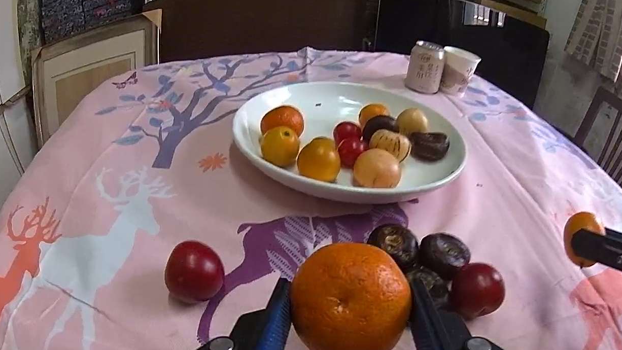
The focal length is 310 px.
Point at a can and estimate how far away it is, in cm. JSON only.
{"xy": [425, 69], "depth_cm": 50.3}
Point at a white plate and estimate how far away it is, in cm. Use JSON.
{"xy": [326, 103], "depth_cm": 41.4}
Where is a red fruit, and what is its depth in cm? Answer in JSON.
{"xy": [194, 270], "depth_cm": 16.9}
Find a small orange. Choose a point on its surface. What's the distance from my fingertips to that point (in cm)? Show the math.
Where the fingertips would meet: at (348, 291), depth ≈ 13.1 cm
Small orange: at (352, 300), depth ≈ 9.8 cm
Forward = object depth - fingertip depth = 9.8 - 13.1 = -3.3 cm
Right of the fingertips ≈ 0.1 cm
Down from the fingertips ≈ -0.6 cm
Straight-line distance = sqrt(forward^2 + right^2 + down^2) = sqrt((-3.3)^2 + 0.1^2 + (-0.6)^2) = 3.4 cm
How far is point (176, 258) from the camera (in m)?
0.169
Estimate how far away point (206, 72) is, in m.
0.503
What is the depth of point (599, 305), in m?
0.208
